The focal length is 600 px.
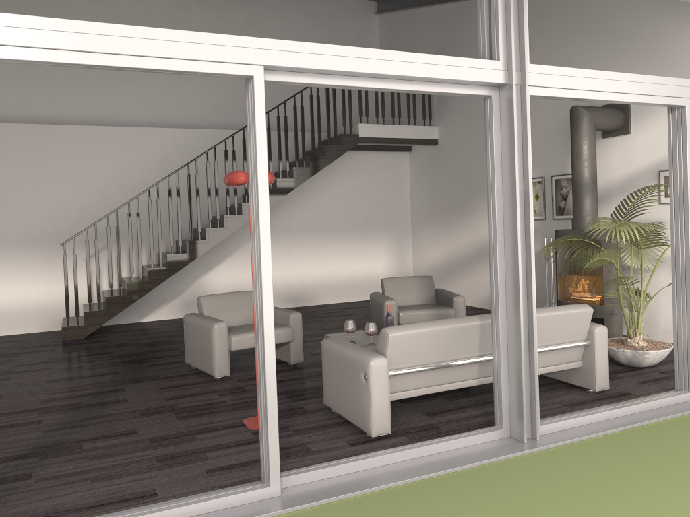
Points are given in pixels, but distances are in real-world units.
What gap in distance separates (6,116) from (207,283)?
4.05 m

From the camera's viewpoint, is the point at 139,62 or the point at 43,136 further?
the point at 43,136

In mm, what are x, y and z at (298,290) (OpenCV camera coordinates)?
(-792, 946, 10246)

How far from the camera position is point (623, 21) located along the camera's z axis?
672 centimetres

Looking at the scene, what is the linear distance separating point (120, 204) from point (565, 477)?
766cm

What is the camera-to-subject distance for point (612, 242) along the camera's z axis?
247 inches

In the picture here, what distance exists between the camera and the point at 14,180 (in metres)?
8.48

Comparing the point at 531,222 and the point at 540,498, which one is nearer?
the point at 540,498

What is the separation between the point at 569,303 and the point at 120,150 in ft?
22.0

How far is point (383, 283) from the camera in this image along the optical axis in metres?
7.31

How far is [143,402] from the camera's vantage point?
16.0 ft

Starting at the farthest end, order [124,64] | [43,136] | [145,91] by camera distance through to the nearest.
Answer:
[145,91]
[43,136]
[124,64]

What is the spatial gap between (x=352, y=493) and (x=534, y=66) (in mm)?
2725

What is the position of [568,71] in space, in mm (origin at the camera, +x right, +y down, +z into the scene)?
(1438, -1059, 3843)

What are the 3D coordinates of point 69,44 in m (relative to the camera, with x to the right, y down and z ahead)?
(-1.22, -0.84, 2.64)

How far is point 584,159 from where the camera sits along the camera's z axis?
6.54 m

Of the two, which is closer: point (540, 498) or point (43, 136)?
point (540, 498)

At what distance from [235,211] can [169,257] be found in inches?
45.7

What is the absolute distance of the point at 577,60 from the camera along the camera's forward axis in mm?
7363

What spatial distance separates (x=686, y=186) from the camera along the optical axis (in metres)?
4.35

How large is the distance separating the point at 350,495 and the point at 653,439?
1985mm

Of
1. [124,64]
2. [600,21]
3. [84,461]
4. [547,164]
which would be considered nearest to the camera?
[124,64]

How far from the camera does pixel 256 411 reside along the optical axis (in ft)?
14.9
